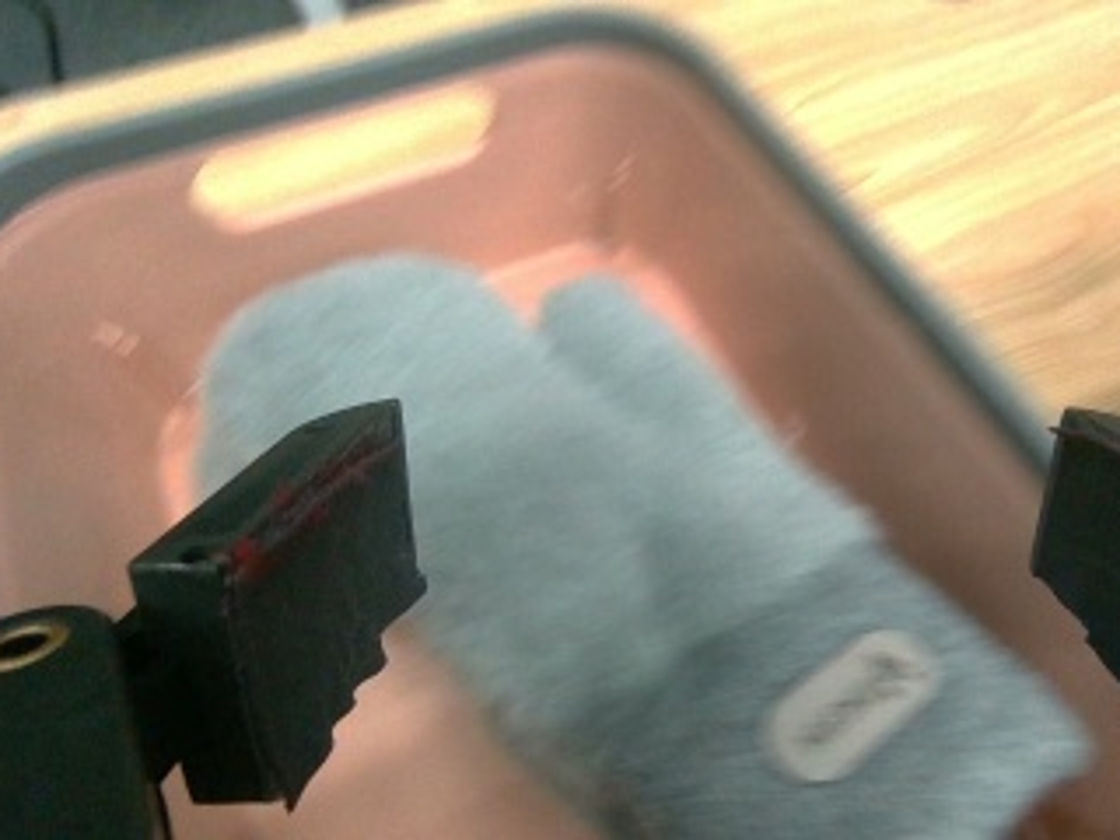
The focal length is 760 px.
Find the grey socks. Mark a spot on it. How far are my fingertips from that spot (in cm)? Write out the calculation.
Where the fingertips would meet: at (719, 470), depth ≈ 11.4 cm
Grey socks: at (610, 575), depth ≈ 15.7 cm
Ahead = object depth - fingertip depth = 15.7 - 11.4 = 4.3 cm
Right of the fingertips ≈ -1.9 cm
Down from the fingertips ≈ 2.5 cm
Total distance = √(ahead² + right² + down²) = √(4.3² + (-1.9)² + 2.5²) = 5.3 cm
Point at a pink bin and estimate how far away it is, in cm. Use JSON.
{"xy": [645, 194], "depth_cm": 25.2}
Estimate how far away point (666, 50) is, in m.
0.212
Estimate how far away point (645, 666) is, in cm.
14.8
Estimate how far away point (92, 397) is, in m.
0.201
